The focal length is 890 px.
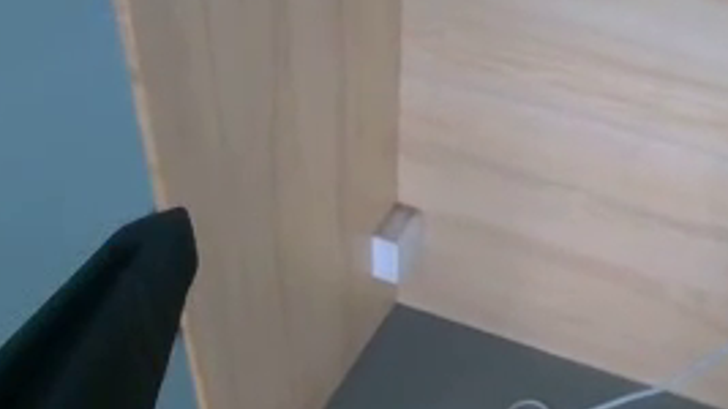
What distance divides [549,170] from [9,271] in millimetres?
1014

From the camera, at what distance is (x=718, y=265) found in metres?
1.163

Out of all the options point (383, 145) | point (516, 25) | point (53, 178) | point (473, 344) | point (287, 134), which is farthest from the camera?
point (53, 178)

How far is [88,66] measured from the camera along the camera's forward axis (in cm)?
209.3

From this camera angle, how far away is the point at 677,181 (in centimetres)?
112.0

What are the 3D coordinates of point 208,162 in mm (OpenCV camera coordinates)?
(-135, -36, 821)

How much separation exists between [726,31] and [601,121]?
0.196 m

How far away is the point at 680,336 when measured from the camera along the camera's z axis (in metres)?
1.259

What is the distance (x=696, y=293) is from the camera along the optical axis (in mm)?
1205

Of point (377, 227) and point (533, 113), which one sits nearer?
point (533, 113)

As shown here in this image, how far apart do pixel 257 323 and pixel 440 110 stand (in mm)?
396

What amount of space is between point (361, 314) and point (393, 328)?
10.4cm

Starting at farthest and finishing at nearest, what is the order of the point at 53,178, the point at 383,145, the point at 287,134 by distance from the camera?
1. the point at 53,178
2. the point at 383,145
3. the point at 287,134

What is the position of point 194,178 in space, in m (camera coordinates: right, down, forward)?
(-0.144, -0.021, 0.802)

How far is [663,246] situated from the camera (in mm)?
1187

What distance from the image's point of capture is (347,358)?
135.6cm

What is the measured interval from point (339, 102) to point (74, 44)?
1.286 metres

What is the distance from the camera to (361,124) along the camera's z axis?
113.4 centimetres

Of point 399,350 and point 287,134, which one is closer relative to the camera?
point 287,134

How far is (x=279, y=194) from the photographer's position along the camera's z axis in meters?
0.977

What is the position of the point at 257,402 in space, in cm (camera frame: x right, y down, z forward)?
(-12.8, 24.4, 110.2)

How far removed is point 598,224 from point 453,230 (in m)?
0.225

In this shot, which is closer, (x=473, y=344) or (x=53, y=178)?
(x=473, y=344)
